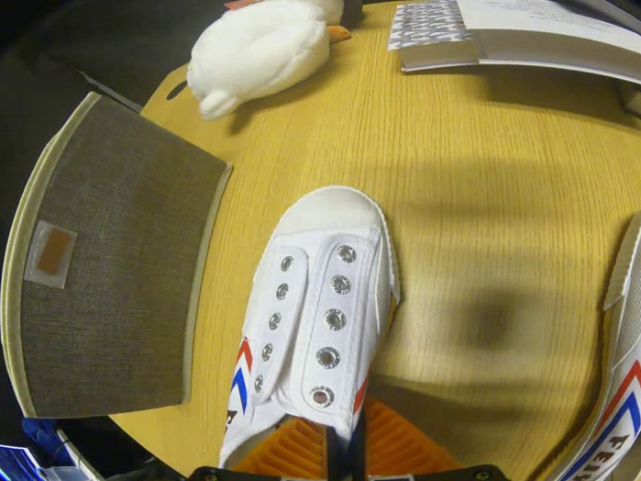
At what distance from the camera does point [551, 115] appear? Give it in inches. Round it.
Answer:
That's 7 in.
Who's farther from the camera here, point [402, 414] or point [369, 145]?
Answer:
Point [369, 145] is the more distant one.
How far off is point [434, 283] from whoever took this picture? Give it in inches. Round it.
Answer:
Depth: 7 in.
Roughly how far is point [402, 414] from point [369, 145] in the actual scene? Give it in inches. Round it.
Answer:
9 in or so.
